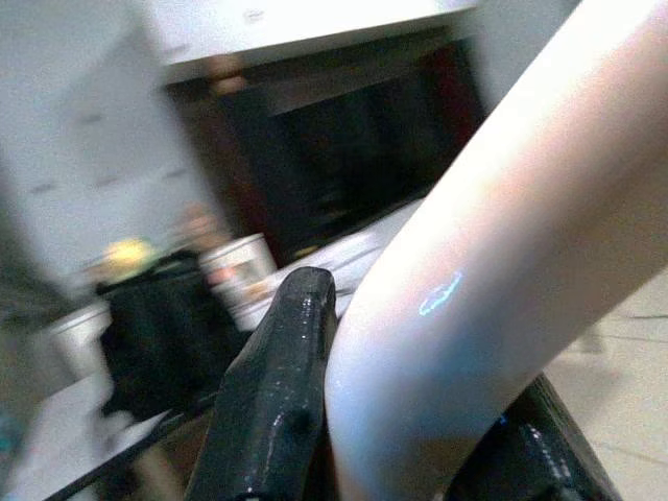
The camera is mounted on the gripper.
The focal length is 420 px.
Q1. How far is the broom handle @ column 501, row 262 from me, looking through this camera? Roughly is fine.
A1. 64 millimeters

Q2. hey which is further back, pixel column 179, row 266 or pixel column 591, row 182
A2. Pixel column 179, row 266

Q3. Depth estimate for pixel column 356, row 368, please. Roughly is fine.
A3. 60 millimeters

